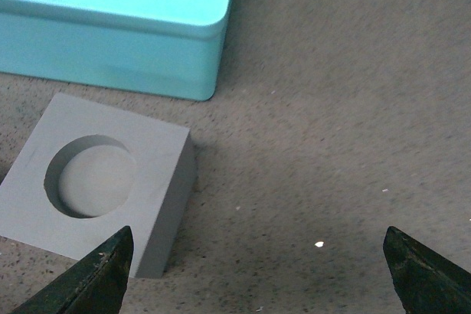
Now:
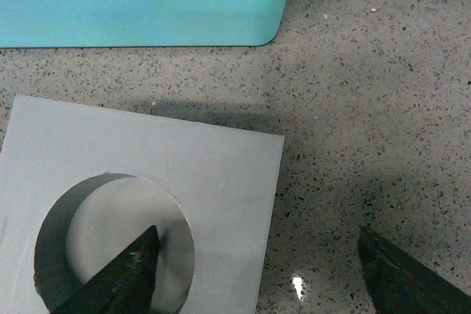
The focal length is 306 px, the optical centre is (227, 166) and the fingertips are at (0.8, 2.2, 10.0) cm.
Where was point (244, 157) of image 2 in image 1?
[169, 136]
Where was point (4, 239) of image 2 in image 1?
[32, 159]
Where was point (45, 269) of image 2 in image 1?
[50, 182]
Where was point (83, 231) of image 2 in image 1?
[73, 170]
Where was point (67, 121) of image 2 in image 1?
[80, 108]
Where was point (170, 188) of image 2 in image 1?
[129, 144]
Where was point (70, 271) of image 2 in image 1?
[58, 192]
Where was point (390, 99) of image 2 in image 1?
[275, 143]
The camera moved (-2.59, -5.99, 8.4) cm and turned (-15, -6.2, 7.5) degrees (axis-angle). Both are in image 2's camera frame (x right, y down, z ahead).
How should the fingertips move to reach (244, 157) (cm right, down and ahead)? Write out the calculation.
In image 1: (169, 136)
Lens distortion: small
Corrected for the turn = (169, 136) rotated by (15, 6.2, -7.5) degrees = (191, 59)
Shift in y = 59 − 157 = -98 px
Pixels from centre = 59 − 166 = -107 px
Depth = (focal length × move down − pixels from centre × move ahead) / shift = (306 × (-5.99) − (-107) × 8.4) / (-98) = (-1832.94 − (-898.8)) / (-98) = -934.14 / (-98) = 9.5 cm
Right of the camera = (x − centre x) × depth / focal length = (244 − 227) × 9.5 / 306 = 0.5 cm
Down from the camera = (y − centre y) × depth / focal length = (157 − 166) × 9.5 / 306 = -0.3 cm
Offset = (right, down, depth) − fingertips = (0.5, -0.3, 9.5) − (0.8, 2.2, 10.0) = (-0.3, -2.5, -0.5) cm
Between the fingers? no
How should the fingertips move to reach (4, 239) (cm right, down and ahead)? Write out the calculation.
In image 1: (32, 159)
Lens distortion: small
Corrected for the turn = (32, 159) rotated by (15, 6.2, -7.5) degrees = (66, 103)
Shift in y = 103 − 239 = -136 px
Pixels from centre = 103 − 166 = -63 px
Depth = (focal length × move down − pixels from centre × move ahead) / shift = (306 × (-5.99) − (-63) × 8.4) / (-136) = (-1832.94 − (-529.2)) / (-136) = -1303.74 / (-136) = 9.6 cm
Right of the camera = (x − centre x) × depth / focal length = (4 − 227) × 9.6 / 306 = -7.0 cm
Down from the camera = (y − centre y) × depth / focal length = (239 − 166) × 9.6 / 306 = 2.3 cm
Offset = (right, down, depth) − fingertips = (-7.0, 2.3, 9.6) − (0.8, 2.2, 10.0) = (-7.8, 0.1, -0.4) cm
Between the fingers? no
